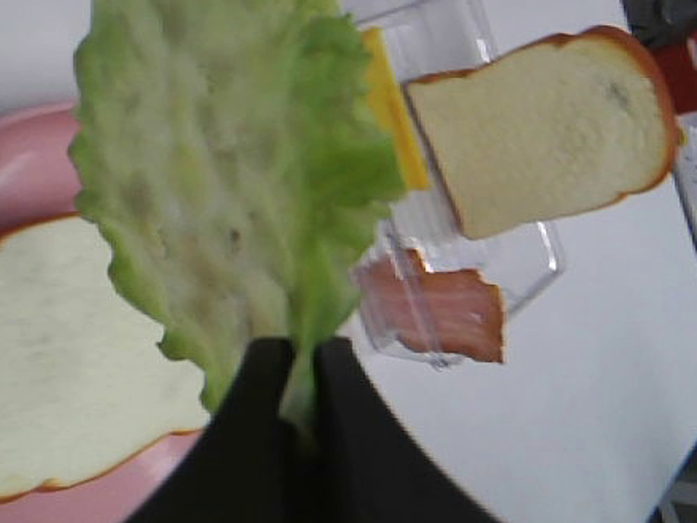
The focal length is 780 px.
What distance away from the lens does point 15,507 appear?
30.1cm

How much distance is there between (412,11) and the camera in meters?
0.494

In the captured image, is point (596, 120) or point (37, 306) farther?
point (596, 120)

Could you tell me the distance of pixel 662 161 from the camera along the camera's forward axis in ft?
1.398

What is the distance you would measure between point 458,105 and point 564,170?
0.071 meters

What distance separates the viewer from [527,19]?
1.944ft

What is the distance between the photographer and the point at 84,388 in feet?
0.987

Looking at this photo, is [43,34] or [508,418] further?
[508,418]

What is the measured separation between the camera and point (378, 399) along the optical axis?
98mm

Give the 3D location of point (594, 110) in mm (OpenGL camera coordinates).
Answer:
(133, 82, -430)

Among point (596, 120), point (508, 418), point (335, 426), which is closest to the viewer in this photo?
point (335, 426)

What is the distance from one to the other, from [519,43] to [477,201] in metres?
0.163

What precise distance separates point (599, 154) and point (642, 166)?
22mm

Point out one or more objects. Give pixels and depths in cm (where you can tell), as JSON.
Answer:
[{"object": "bread slice", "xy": [29, 374], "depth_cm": 28.7}, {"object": "lettuce leaf", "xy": [226, 145]}]

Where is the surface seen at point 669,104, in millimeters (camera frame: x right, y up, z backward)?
(167, 83, -420)

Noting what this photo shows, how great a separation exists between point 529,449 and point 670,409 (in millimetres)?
204

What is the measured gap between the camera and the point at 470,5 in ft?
1.539

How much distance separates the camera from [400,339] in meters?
0.435
